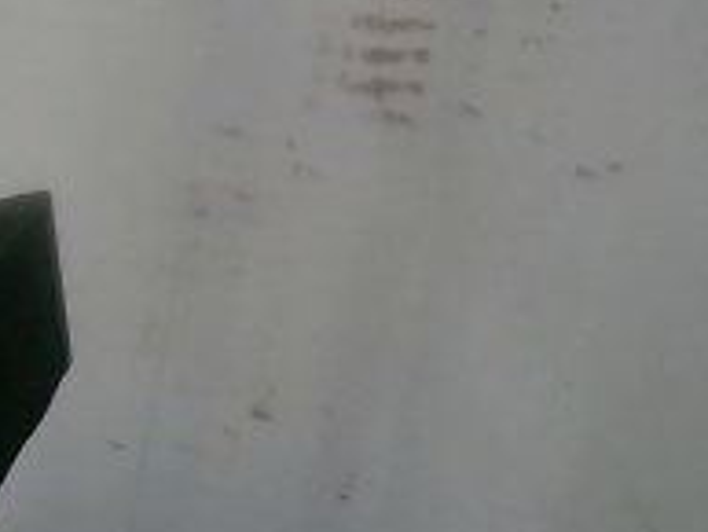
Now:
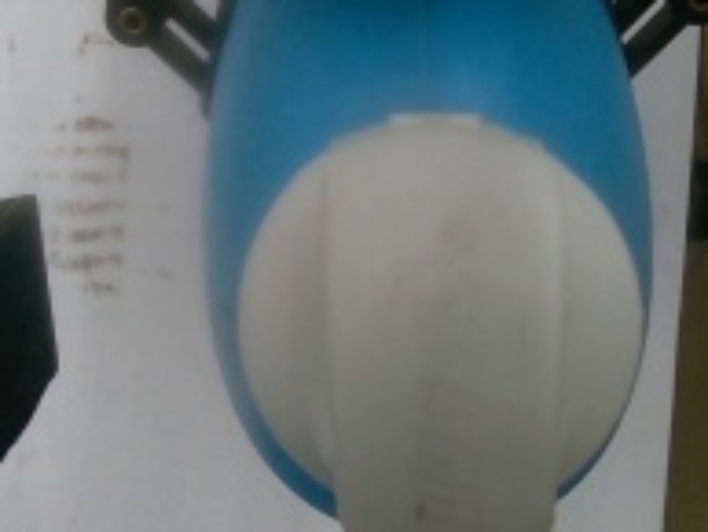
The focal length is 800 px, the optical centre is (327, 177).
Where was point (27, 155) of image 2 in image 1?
out of view
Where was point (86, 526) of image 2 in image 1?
[338, 388]
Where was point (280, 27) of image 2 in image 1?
moved
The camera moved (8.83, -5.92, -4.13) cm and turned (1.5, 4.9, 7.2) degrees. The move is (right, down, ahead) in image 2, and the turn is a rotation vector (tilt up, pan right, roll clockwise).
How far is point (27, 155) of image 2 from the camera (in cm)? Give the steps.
Same point in image 1: out of view, so can't triangulate
Estimated depth ≈ 32.5 cm
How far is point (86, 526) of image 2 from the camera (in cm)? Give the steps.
Same point in image 1: (338, 388)
Lens distortion: small
Corrected for the turn = (338, 388) rotated by (-1.5, -4.9, -7.2) degrees = (297, 412)
Disparity in x = 297 - 86 = 211 px
Pixels from centre = 297 - 327 = -30 px
Depth = (focal length * move right - pixels from centre * move ahead) / disparity = (800 * 8.83 - (-30) * (-4.13)) / 211 = (7064 - 123.9) / 211 = 6940.1 / 211 = 32.9 cm
